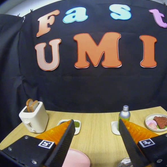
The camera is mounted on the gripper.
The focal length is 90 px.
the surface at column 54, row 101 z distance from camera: 91.8 cm.
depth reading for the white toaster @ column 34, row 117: 43.7 cm.
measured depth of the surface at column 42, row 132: 47.5 cm.
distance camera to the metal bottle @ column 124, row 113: 40.4 cm.
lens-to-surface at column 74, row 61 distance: 73.0 cm.
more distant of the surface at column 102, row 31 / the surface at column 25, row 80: The surface at column 25, row 80.
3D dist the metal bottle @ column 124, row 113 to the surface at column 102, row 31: 65.9 cm.
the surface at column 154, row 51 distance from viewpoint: 53.8 cm.
